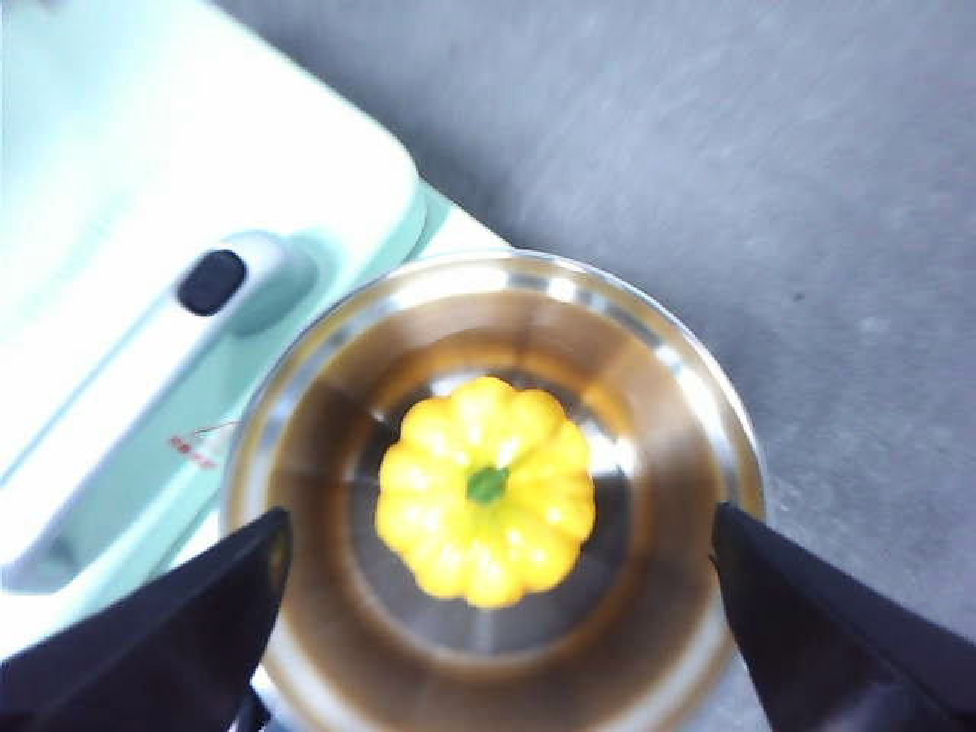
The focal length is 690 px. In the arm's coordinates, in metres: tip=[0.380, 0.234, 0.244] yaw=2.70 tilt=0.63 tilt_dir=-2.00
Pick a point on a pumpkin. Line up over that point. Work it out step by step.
Pumpkin: at (487, 491)
Going straight down, the gripper lands at: (502, 537)
Gap right in the image: about -0.005 m
Gap up in the image: about 0.014 m
Image right, in the arm's axes = (cos(yaw), sin(yaw)) = (cos(2.70), sin(2.70)) = (-0.904, 0.427)
Image up, in the arm's axes = (-sin(yaw), cos(yaw)) = (-0.427, -0.904)
Move = gap right * image right + gap up * image up = -0.005 * (-0.904, 0.427) + 0.014 * (-0.427, -0.904) = (-0.001, -0.015) m
Target = tip + move = (0.380, 0.234) + (-0.001, -0.015) = (0.379, 0.219) m
Length of the move = sqrt((-0.001)^2 + (-0.015)^2) = 0.015 m
Lined up before the move (within 0.02 m)? 0.015 < 0.02, so yes
